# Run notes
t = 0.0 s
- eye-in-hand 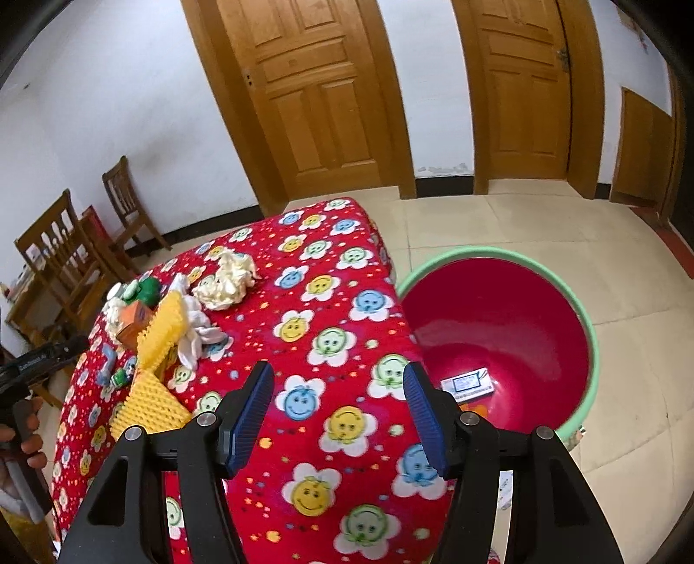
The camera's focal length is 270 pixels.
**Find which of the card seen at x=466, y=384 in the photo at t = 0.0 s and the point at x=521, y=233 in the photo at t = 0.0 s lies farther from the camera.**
the point at x=521, y=233 in the photo at t = 0.0 s

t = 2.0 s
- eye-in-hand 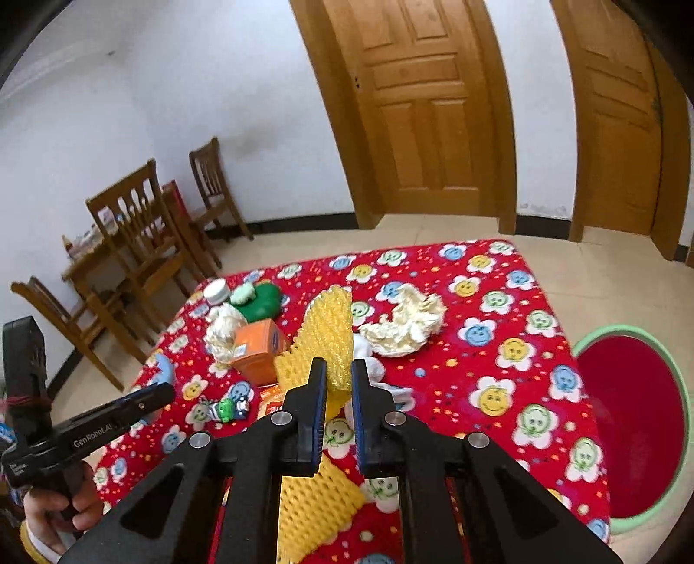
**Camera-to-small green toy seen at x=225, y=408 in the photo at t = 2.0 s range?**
approximately 9.0 inches

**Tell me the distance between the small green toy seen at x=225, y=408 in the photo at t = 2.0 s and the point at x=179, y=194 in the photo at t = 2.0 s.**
approximately 96.2 inches

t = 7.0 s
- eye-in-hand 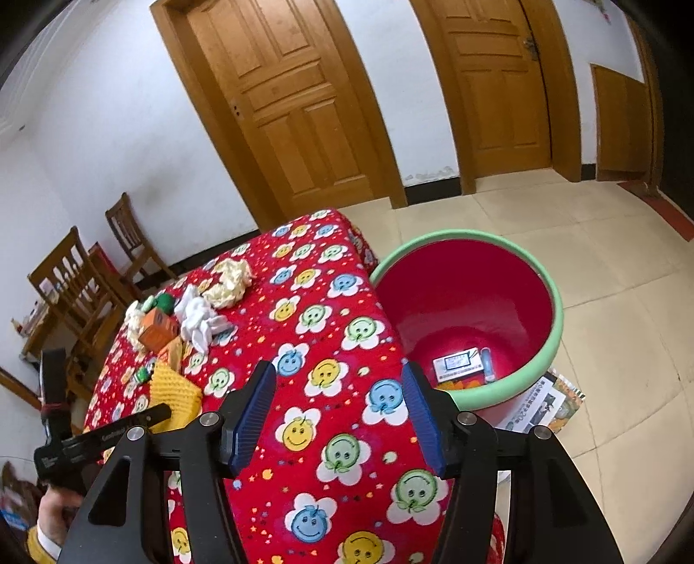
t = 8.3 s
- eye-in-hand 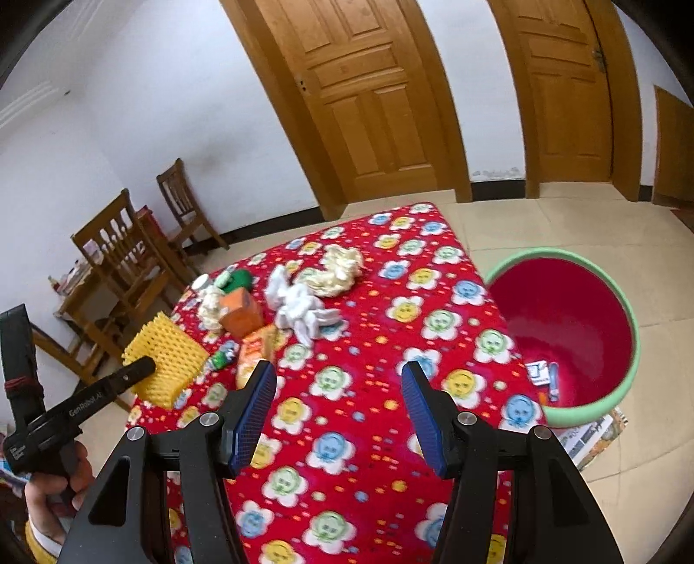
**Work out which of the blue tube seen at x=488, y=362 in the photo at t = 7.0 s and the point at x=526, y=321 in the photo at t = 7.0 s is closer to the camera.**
the point at x=526, y=321 in the photo at t = 7.0 s

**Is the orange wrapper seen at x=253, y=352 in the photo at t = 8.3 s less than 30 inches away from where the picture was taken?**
yes

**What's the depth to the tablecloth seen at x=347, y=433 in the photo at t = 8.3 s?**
approximately 8.3 inches

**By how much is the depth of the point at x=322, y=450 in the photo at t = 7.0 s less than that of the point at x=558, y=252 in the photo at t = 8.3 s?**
4.3 inches

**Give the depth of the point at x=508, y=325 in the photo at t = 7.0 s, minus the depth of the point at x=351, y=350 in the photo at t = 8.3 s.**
3.6 inches

